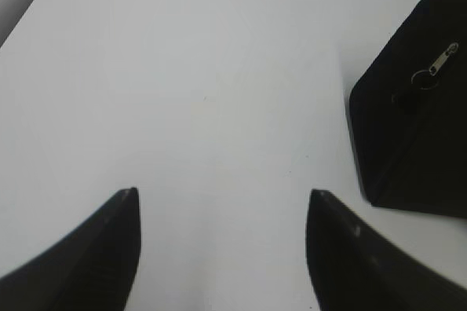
What lateral offset do the fingertips have to make up to be aligned with the zipper at <437, 65>? Give it in centimetres. No need to be exact.

right by 18

How far ahead of your fingertips is the zipper at <437, 65>, counting only the way the gripper faces? Give it in centimetres. No need to be exact.

21

